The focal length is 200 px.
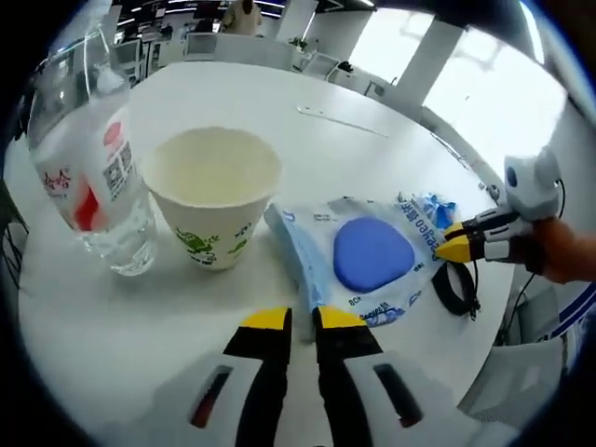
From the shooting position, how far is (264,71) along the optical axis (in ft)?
2.01

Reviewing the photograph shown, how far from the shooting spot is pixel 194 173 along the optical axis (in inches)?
4.07

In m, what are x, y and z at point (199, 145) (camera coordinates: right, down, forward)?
(-0.062, -0.046, 0.100)

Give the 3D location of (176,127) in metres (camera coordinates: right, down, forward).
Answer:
(-0.189, -0.142, 0.222)

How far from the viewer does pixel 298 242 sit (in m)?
0.16

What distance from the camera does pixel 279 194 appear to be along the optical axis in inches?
8.11

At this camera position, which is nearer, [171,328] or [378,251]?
[171,328]

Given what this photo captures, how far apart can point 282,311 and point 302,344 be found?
47 millimetres

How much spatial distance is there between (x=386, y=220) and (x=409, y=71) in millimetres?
3368

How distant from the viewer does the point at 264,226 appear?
0.17 metres

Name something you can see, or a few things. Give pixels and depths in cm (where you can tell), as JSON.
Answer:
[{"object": "paper cup", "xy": [215, 195], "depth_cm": 11.6}, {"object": "wipes pack", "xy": [358, 257], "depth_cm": 17.2}, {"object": "clear plastic water bottle", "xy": [88, 158]}]

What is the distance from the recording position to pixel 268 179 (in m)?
0.10

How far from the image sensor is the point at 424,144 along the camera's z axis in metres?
0.70

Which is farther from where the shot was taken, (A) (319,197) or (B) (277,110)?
(B) (277,110)

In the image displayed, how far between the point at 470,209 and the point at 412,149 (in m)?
0.28

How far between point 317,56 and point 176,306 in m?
2.62

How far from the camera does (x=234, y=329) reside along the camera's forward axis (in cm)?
11.3
